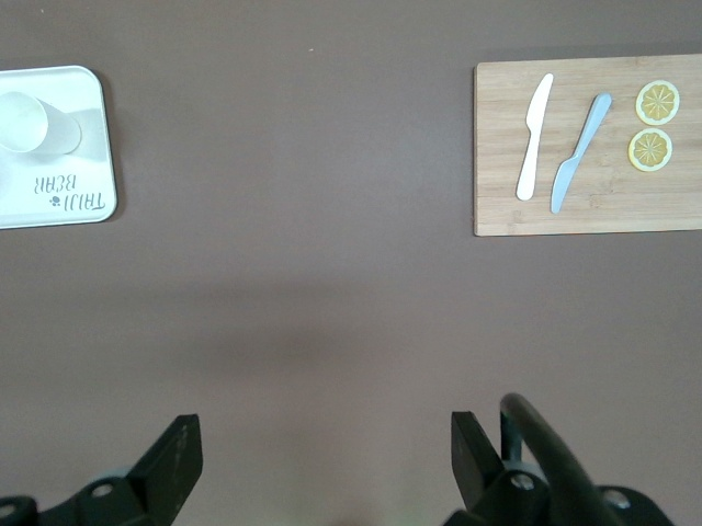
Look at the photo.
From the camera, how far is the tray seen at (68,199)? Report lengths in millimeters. 623
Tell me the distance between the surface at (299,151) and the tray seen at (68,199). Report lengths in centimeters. 35
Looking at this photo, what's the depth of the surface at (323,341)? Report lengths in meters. 0.64
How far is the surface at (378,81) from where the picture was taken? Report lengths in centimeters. 59
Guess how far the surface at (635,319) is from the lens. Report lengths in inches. 25
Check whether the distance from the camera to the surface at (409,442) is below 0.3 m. No.
